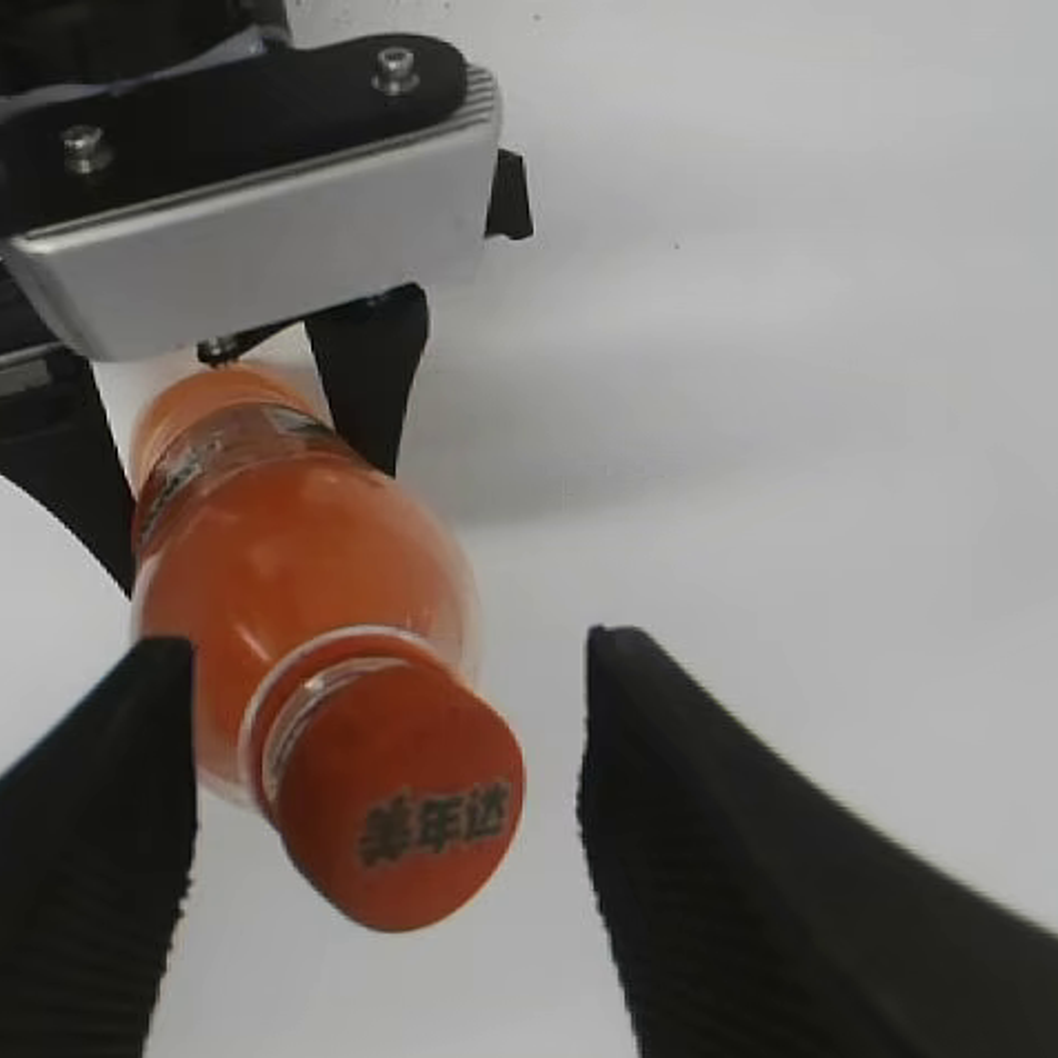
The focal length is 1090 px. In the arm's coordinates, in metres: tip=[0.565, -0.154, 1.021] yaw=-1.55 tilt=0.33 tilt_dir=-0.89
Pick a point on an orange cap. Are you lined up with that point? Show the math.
Orange cap: at (398, 790)
Going straight down, the gripper lands at: (397, 722)
Gap right in the image ≈ -0.002 m
Gap up in the image ≈ -0.005 m
Image right, in the arm's axes = (cos(yaw), sin(yaw)) = (cos(-1.55), sin(-1.55)) = (0.021, -1.000)
Image up, in the arm's axes = (-sin(yaw), cos(yaw)) = (1.000, 0.021)
Move = gap right × image right + gap up × image up = -0.002 × (0.021, -1.000) + (-0.005) × (1.000, 0.021) = (-0.005, 0.002) m
New position = tip + move = (0.565, -0.154) + (-0.005, 0.002) = (0.560, -0.152) m
Length of the move = √((-0.005)² + 0.002²) = 0.005 m
Lined up (within 0.02 m)? 0.005 < 0.02, so yes
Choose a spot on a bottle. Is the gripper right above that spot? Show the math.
Bottle: at (316, 587)
Going straight down, the gripper lands at: (397, 722)
Gap right in the image ≈ -0.002 m
Gap up in the image ≈ 0.005 m
Image right, in the arm's axes = (cos(yaw), sin(yaw)) = (cos(-1.55), sin(-1.55)) = (0.021, -1.000)
Image up, in the arm's axes = (-sin(yaw), cos(yaw)) = (1.000, 0.021)
Move = gap right × image right + gap up × image up = -0.002 × (0.021, -1.000) + 0.005 × (1.000, 0.021) = (0.005, 0.002) m
New position = tip + move = (0.565, -0.154) + (0.005, 0.002) = (0.570, -0.152) m
Length of the move = √(0.005² + 0.002²) = 0.005 m
Lined up (within 0.02 m)? 0.005 < 0.02, so yes
